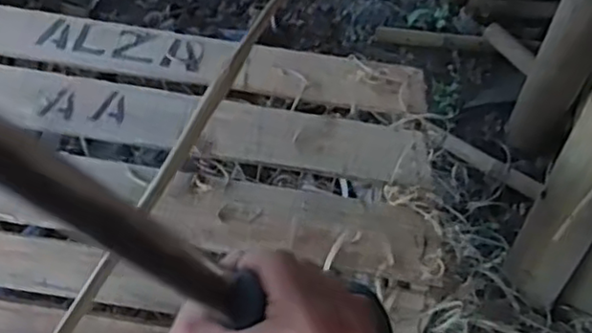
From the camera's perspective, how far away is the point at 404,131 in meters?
0.758

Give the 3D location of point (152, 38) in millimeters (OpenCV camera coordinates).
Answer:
(-182, -161, 811)

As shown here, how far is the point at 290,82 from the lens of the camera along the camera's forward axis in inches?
31.15

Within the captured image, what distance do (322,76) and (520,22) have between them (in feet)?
3.222

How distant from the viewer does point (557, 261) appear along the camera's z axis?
3.038 feet

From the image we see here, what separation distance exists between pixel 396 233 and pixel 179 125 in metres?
0.257

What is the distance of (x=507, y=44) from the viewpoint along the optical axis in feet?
4.889

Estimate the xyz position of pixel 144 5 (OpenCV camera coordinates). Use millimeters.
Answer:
(-361, -382, 1523)

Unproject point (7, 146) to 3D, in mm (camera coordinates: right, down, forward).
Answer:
(-121, -8, 261)

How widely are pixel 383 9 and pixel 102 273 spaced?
1393 mm

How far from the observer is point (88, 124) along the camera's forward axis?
0.688m

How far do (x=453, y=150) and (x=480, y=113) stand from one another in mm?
164

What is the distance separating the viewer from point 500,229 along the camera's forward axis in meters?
1.167

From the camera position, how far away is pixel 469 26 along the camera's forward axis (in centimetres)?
152.3

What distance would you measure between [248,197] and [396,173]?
162 mm

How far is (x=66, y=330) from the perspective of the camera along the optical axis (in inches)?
10.80

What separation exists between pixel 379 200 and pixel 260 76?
224 millimetres

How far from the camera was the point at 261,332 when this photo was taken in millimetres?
308
